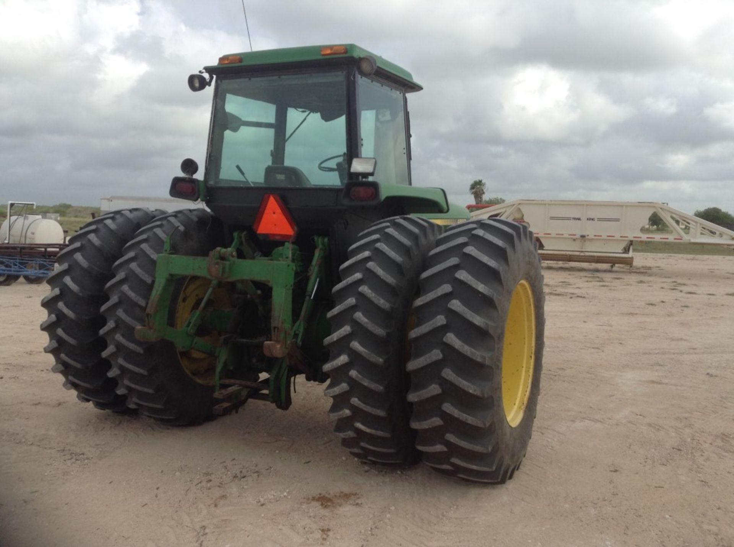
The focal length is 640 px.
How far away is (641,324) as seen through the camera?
10.6 metres

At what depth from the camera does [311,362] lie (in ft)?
14.7

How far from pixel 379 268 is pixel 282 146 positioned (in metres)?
1.59

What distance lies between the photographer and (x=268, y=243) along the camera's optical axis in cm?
488

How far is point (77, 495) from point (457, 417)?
2.22 metres

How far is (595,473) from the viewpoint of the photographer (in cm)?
417

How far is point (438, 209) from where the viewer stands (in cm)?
527

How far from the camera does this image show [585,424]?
521cm

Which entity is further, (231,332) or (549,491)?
(231,332)

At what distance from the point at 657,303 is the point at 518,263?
1066 centimetres

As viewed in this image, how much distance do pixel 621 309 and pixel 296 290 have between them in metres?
9.45

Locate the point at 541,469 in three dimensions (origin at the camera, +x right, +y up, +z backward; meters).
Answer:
(1.15, -1.29, -4.23)

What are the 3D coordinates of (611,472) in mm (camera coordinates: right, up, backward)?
(1585, -1294, -4188)

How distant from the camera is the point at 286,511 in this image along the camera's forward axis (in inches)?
140

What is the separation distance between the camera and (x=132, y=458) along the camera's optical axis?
4.27 meters

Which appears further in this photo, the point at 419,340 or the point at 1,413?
the point at 1,413

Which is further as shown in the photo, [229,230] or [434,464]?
[229,230]

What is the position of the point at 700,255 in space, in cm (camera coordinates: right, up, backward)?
(1665, 89, -3219)

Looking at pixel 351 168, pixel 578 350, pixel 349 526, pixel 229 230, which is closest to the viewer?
pixel 349 526

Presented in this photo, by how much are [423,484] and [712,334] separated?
24.4 feet

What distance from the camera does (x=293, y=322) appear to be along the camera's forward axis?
439 centimetres

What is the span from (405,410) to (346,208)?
1.43m

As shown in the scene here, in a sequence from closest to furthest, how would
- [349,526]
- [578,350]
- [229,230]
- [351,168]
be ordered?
[349,526] → [351,168] → [229,230] → [578,350]
